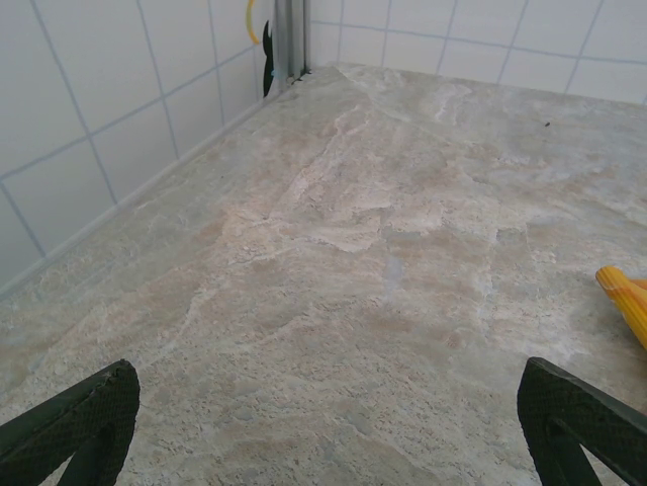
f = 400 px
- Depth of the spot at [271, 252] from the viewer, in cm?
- I'd estimate 23.2 cm.
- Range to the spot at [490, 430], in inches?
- It's about 6.1 in away.
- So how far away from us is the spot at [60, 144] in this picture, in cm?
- About 27.4 cm from the camera.
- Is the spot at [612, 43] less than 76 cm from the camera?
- yes
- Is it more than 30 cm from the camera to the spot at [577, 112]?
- yes
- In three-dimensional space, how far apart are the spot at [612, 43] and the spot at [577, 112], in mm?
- Around 94 mm.
